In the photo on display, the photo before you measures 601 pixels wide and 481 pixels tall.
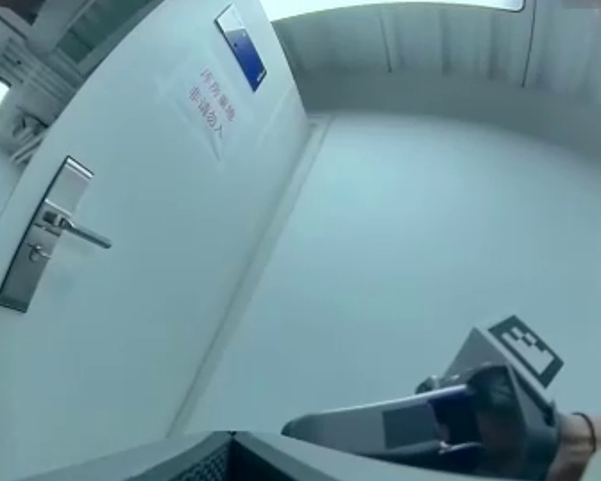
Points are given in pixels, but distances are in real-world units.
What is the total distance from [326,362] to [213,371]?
1.501 ft

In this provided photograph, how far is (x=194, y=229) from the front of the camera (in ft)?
2.644

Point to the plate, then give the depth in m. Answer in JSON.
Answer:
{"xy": [31, 251], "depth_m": 0.365}

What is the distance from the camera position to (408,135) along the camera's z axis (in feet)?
4.255

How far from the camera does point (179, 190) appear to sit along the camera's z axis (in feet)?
2.364

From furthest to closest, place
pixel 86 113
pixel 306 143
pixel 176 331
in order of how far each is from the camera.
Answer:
1. pixel 306 143
2. pixel 176 331
3. pixel 86 113

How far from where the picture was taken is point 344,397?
33.76 inches

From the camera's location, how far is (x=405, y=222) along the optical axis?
110.8 cm

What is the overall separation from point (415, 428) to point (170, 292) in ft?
2.592

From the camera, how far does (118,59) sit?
0.474 m

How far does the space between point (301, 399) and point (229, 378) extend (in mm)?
298

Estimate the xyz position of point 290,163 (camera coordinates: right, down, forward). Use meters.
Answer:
(-0.039, -0.362, 1.299)

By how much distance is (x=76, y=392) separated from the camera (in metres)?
0.473

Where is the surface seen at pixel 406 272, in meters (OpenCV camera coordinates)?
(0.398, 0.110, 1.020)

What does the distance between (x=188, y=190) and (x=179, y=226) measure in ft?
0.359

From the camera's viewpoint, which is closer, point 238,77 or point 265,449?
point 265,449

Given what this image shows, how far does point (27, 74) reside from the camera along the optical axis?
1.812 m

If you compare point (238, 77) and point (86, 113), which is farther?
point (238, 77)
